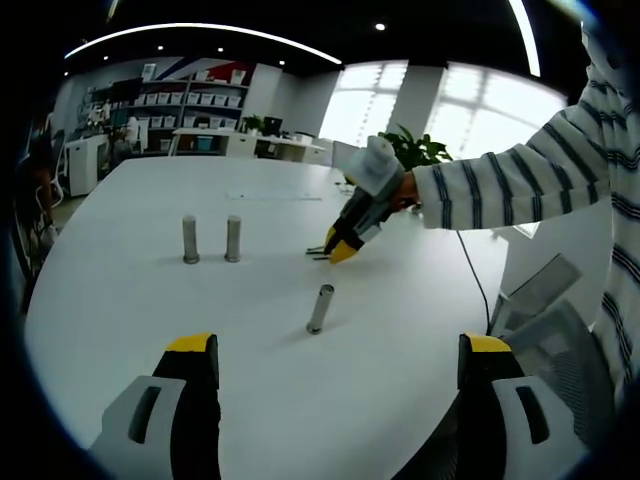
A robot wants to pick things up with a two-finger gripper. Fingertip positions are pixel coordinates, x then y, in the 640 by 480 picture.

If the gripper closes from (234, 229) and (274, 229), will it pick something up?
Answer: No

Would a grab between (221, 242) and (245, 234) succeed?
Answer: Yes

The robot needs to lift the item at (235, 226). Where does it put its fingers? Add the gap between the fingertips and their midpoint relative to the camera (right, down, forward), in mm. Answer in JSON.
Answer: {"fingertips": [[219, 237], [247, 239]], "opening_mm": 41, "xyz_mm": [-142, -9, 273]}

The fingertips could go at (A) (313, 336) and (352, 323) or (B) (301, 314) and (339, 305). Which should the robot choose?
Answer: B

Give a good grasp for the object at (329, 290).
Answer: [[304, 304], [336, 315]]

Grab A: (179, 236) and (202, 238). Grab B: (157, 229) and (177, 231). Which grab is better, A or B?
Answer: A

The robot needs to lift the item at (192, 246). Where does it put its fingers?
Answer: [[170, 241], [209, 236]]

